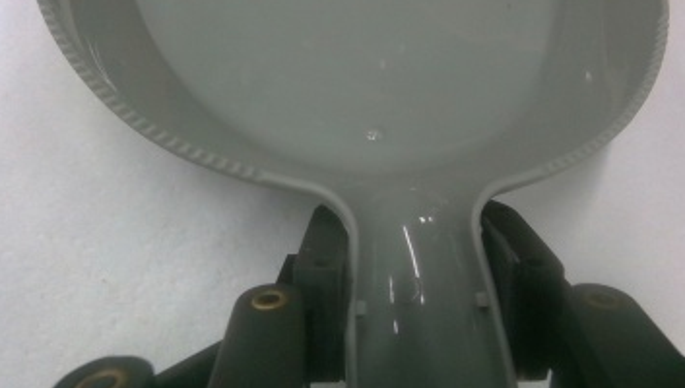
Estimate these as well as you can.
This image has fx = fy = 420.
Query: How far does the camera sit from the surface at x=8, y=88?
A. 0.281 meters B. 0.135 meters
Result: B
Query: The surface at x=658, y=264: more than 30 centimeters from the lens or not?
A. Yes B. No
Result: B
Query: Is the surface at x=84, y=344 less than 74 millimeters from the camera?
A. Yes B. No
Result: B
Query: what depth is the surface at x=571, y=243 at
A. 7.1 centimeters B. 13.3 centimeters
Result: B
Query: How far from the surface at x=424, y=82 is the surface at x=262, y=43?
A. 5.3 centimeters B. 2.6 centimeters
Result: A
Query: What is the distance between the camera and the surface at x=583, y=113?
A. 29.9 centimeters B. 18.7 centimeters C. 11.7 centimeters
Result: C
